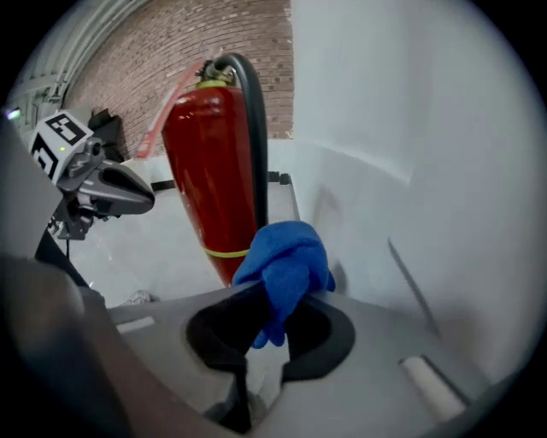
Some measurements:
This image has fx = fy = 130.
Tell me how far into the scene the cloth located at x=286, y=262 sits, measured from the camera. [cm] 9.4
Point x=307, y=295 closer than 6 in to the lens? yes
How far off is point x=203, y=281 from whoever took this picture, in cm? 35.3
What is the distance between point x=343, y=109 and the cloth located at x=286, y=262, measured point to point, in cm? 22.5
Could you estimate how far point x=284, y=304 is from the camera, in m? 0.082
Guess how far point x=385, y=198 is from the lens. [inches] 3.2
